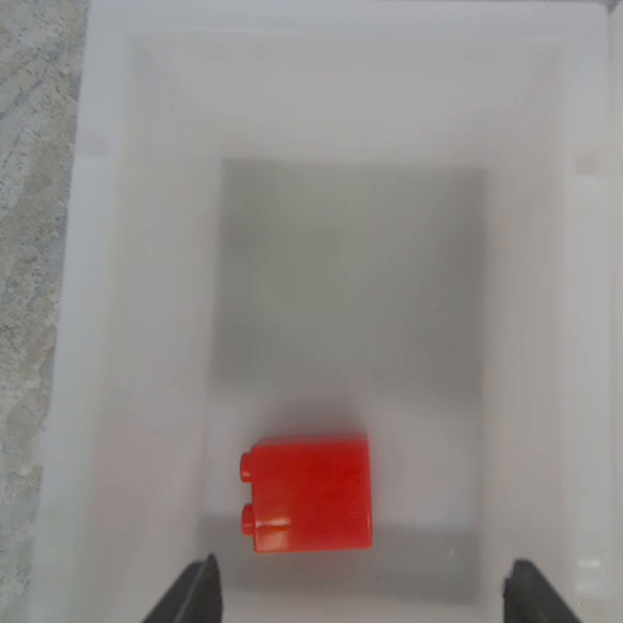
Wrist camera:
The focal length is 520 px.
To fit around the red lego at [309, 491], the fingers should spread 3.9 centimeters.
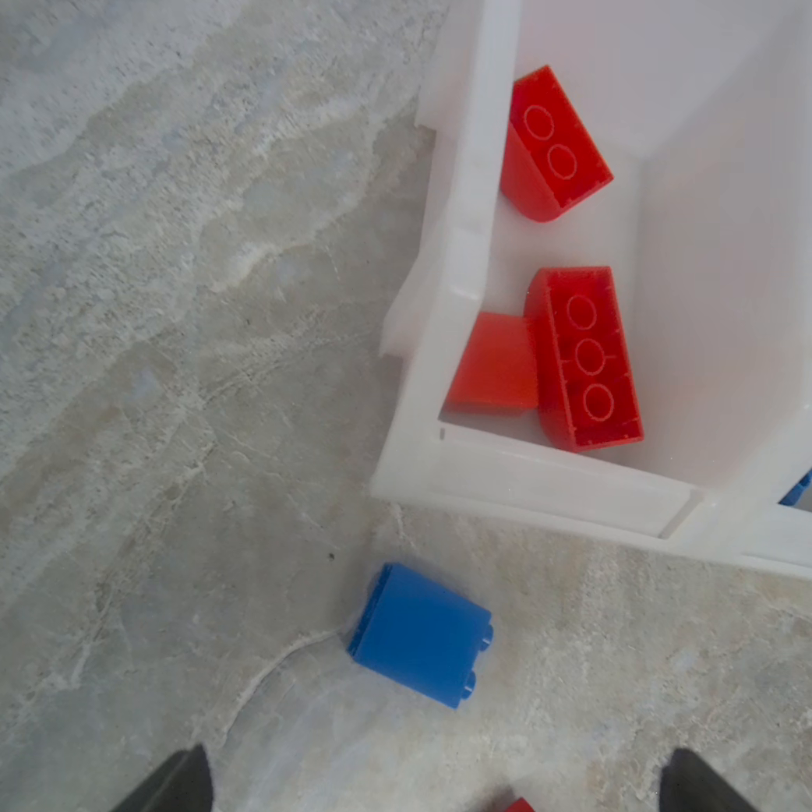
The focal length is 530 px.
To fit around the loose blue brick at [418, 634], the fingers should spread 4.0 centimeters.
